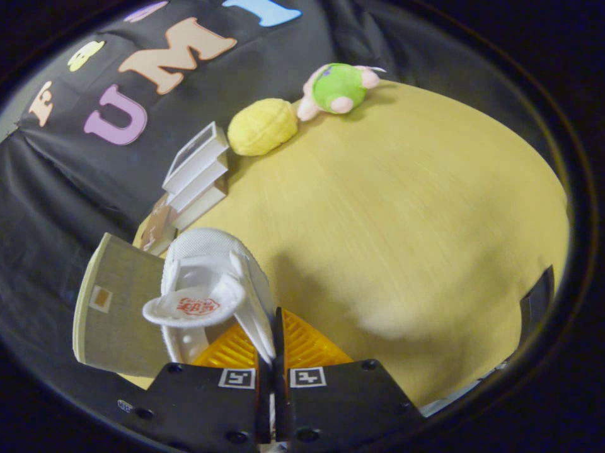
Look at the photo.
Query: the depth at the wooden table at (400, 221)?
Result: Roughly 19.7 centimetres.
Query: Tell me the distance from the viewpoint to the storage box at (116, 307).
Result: That's 18.0 centimetres.
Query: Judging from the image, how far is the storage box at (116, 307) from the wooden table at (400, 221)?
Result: I'd say 38.8 centimetres.
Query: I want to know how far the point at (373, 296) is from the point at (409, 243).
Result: Just about 6.5 centimetres.
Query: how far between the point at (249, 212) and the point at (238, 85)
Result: Around 65.2 centimetres, point to point.
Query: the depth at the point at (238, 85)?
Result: Looks like 57.9 centimetres.
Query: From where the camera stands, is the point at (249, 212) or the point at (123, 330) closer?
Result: I'd say the point at (123, 330).
